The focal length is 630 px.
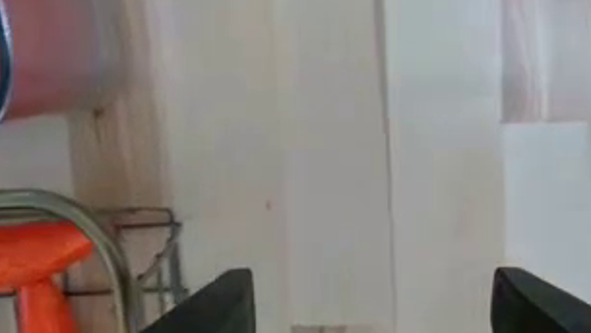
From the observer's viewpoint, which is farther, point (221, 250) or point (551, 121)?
point (221, 250)

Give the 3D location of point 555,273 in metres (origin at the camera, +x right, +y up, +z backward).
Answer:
(0.102, -0.042, -0.240)

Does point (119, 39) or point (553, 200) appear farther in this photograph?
point (119, 39)

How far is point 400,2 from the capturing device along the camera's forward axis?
0.796 feet

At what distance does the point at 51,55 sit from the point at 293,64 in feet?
0.291

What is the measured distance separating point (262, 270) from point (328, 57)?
9.0 cm

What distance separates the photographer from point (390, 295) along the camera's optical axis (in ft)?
0.823

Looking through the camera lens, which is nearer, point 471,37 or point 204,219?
point 471,37

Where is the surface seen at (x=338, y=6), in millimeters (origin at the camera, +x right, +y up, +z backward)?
(17, 62, -247)

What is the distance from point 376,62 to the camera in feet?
0.806

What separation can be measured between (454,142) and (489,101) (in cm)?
2.0

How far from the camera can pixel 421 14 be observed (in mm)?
242

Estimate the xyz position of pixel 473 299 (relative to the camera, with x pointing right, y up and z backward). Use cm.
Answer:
(7.1, -5.3, -24.6)

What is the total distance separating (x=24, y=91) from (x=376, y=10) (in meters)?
0.131

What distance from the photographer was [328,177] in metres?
0.252

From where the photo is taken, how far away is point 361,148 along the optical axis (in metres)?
0.249

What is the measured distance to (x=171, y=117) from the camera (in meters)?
0.260

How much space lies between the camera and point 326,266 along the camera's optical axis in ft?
0.834

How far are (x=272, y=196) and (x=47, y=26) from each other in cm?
10.3

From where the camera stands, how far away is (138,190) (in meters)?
0.264

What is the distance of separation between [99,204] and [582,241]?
19.6cm
